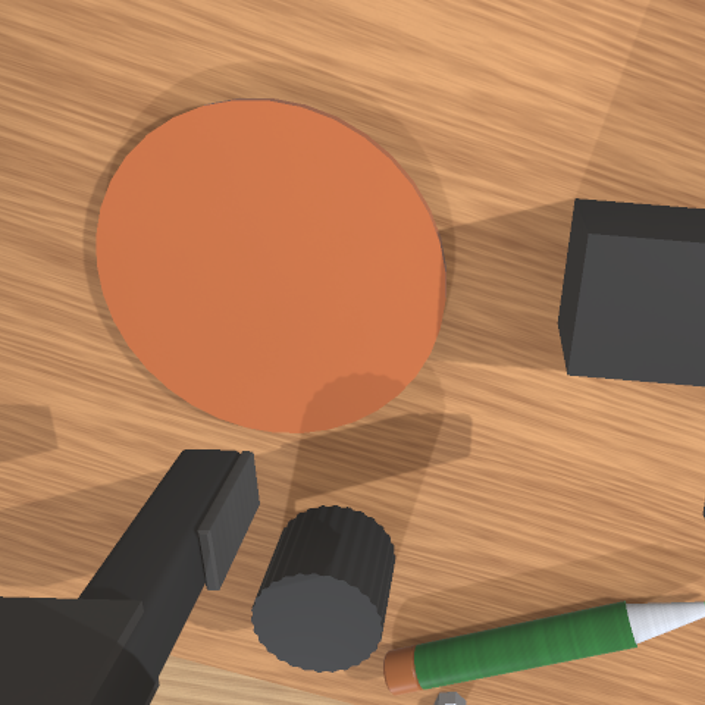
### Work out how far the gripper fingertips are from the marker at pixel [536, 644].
9.7 cm

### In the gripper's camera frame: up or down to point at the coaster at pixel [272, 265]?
up

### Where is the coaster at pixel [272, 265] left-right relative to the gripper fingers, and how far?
left: 5.2 cm

